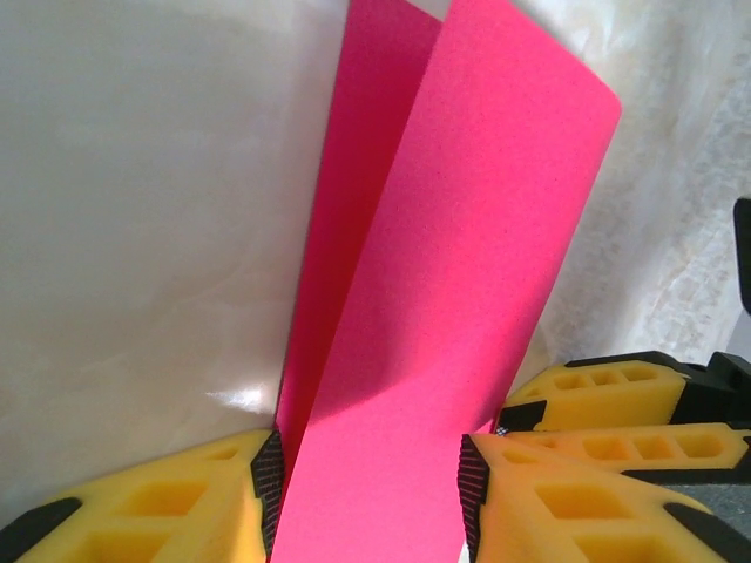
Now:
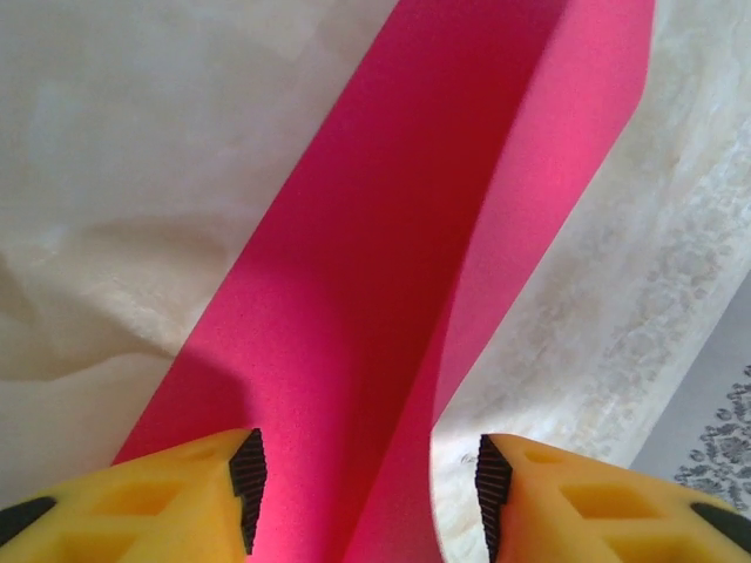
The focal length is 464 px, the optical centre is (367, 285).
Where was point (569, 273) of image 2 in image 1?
[580, 285]
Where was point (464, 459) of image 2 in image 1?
hidden
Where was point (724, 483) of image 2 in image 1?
out of view
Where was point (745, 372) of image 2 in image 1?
out of view
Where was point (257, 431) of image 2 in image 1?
on the gripper
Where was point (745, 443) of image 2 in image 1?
out of view
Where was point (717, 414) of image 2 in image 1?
out of view
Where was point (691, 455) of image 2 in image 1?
out of view
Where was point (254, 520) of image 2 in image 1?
on the gripper
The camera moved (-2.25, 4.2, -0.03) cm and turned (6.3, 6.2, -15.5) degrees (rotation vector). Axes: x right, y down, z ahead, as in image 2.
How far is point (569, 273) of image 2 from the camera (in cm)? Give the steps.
Match in image 1: (580, 285)
Lens distortion: small
With the camera's turn undone = (580, 285) rotated by (-6.3, -6.2, 15.5) degrees = (510, 383)
Shift in y = 383 − 273 = 110 px
Pixels from centre = 383 − 285 = 98 px
Depth = (focal length × move down − pixels from centre × move ahead) ÷ shift = (464 × 4.2 − 98 × (-0.03)) ÷ 110 = (1948.8 − (-2.94)) ÷ 110 = 1951.74 ÷ 110 = 17.7 cm
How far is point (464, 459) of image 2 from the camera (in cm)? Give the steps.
Match in image 1: hidden, so can't triangulate
Estimated depth ≈ 18.8 cm
